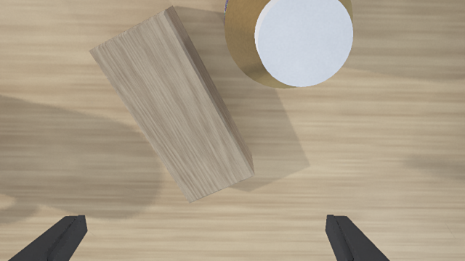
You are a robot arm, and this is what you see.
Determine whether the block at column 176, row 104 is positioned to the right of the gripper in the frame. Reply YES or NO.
NO.
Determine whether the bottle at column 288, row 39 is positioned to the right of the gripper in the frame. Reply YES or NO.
YES.
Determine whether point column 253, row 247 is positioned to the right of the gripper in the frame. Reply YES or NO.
YES.
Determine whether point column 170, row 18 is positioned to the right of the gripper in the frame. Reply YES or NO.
NO.
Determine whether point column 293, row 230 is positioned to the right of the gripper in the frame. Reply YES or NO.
YES.
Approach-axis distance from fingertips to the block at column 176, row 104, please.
That'd be 85 mm.
